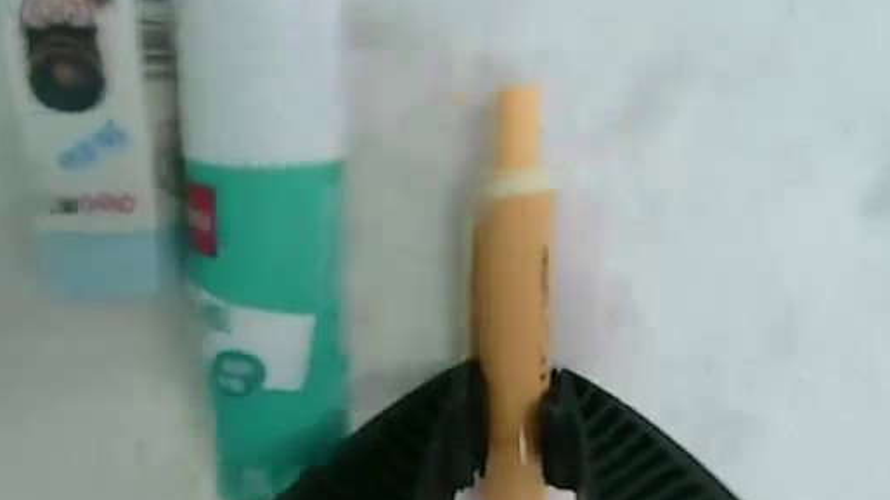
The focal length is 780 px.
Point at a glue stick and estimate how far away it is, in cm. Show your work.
Pixel: (264, 282)
Edges: (190, 233), (345, 228)
Apparent size = sqrt((345 - 190)**2 + (233 - 228)**2) = 155 px
Physical size ~ 2.1 cm
Distance from the camera = focal length * physical size / apparent size = 780 * 2.1 / 155 = 10.6 cm
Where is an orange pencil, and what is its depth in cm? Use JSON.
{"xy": [511, 230], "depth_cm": 12.3}
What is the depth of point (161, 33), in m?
0.111
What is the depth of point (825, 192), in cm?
12.5
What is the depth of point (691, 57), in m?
0.119
